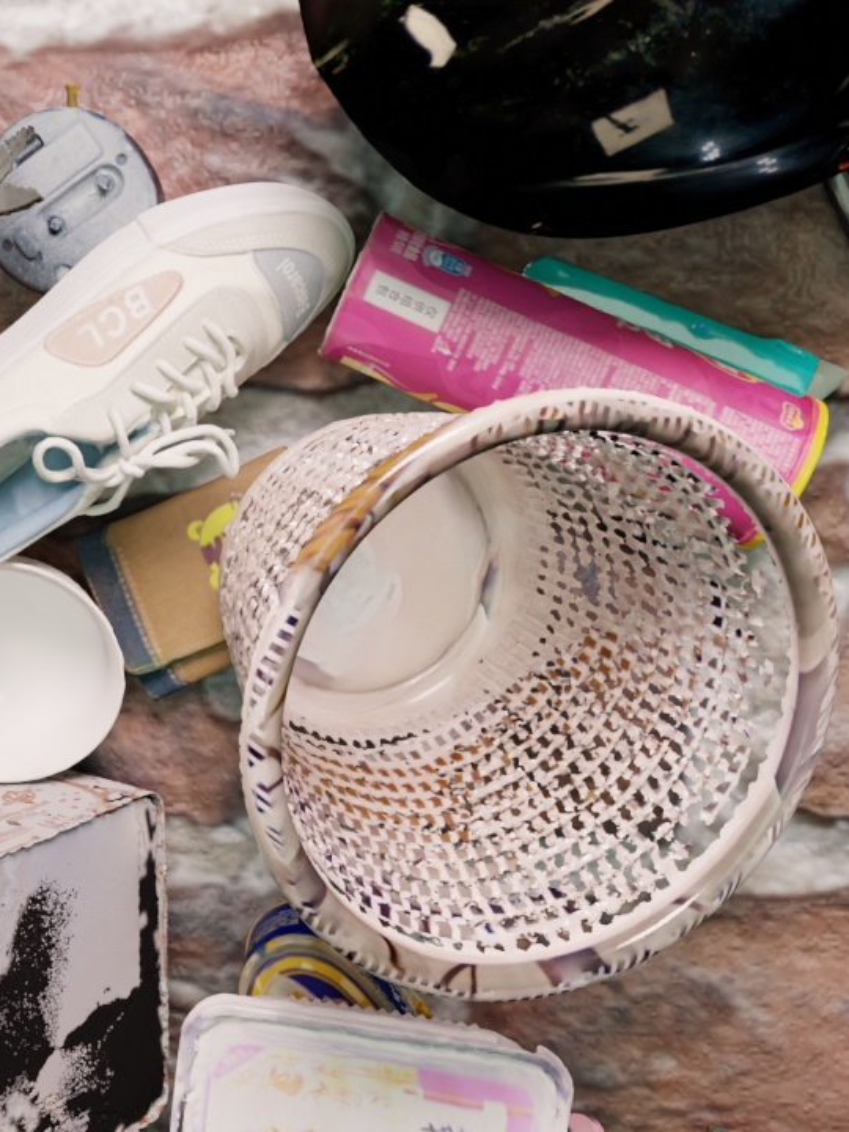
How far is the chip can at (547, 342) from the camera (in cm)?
63.7
